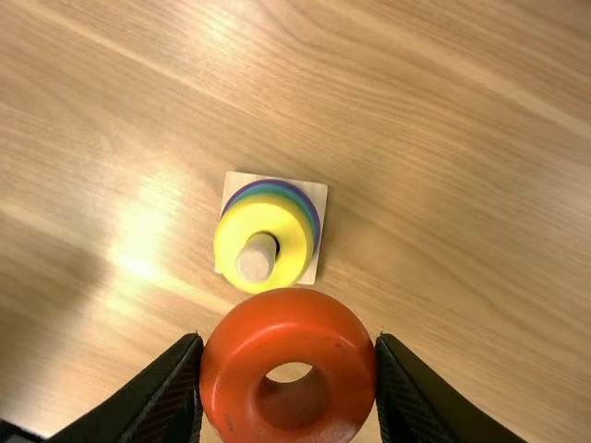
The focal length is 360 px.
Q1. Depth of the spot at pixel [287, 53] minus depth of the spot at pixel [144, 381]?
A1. 233 mm.

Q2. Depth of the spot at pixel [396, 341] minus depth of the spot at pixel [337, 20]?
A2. -212 mm.

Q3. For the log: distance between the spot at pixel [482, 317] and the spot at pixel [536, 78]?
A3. About 214 mm.

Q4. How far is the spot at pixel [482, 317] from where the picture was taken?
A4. 322 mm.

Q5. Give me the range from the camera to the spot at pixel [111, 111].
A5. I'd say 300 mm.

